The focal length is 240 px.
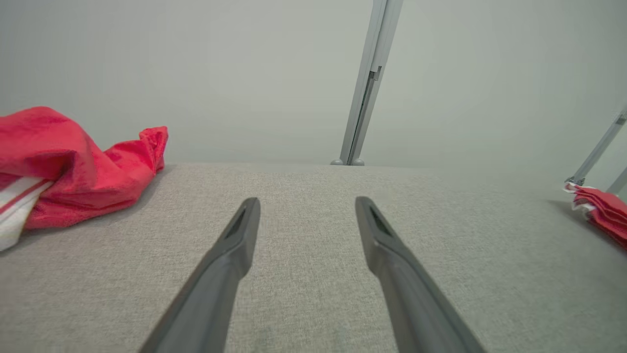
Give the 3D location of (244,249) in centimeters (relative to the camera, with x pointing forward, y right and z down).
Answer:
(8.0, -2.2, 2.5)

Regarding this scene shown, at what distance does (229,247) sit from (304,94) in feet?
1.85

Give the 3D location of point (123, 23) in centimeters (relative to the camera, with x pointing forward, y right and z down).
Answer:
(45.3, -37.1, -29.0)

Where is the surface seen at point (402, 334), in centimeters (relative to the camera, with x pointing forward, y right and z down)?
(6.0, 2.2, 4.1)

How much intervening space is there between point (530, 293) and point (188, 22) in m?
0.66

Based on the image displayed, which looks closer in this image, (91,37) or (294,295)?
(294,295)

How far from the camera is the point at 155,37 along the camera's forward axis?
47.7 centimetres

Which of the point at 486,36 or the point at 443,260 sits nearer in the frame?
the point at 443,260

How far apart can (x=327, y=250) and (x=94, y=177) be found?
8.38 inches

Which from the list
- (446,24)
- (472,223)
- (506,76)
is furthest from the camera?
(506,76)

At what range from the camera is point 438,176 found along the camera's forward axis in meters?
0.42

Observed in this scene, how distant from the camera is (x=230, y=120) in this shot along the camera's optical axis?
1.950 feet

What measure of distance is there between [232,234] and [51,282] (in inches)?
7.43

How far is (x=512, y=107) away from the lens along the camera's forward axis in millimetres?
736

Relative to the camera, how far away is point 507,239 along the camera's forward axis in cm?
27.3

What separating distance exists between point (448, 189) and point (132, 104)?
0.66 meters

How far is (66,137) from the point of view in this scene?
195 millimetres

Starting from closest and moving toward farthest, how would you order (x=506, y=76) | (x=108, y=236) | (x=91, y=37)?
(x=108, y=236), (x=91, y=37), (x=506, y=76)

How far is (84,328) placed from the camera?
0.14 meters

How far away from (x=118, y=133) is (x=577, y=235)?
865 mm

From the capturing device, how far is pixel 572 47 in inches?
26.02

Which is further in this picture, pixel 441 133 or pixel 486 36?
pixel 441 133

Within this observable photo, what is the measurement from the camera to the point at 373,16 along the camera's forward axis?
1.789 ft
